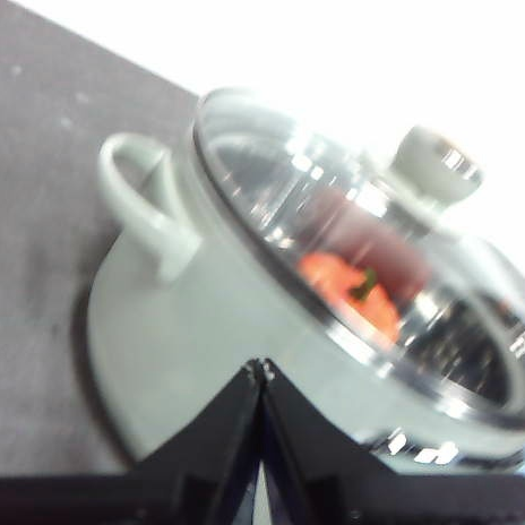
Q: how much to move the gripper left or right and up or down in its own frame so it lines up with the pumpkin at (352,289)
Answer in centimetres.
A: It's 5.8 centimetres right and 5.0 centimetres down.
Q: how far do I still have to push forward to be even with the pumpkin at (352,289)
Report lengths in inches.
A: Close to 7.1 inches.
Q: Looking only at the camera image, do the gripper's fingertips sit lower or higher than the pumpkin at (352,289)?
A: The gripper's fingertips are lower in the camera image.
